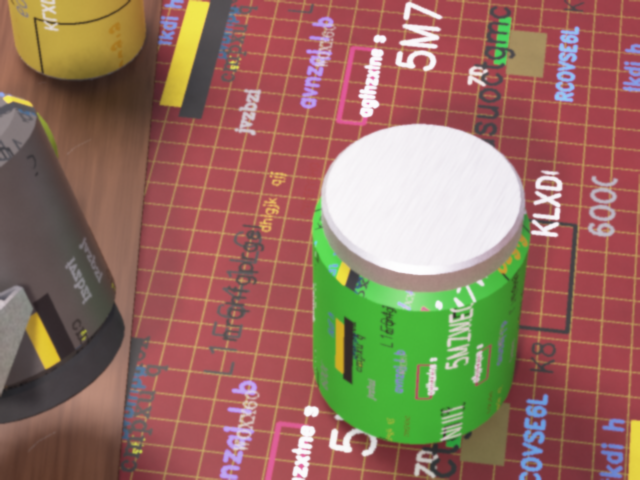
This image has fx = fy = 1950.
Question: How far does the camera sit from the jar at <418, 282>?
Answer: 74.4 cm

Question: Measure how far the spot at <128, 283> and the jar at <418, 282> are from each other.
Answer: 18.4 cm

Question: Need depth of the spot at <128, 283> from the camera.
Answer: 88.0 cm

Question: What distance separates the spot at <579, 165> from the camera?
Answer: 93.3 cm

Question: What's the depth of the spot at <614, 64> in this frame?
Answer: 97.9 cm

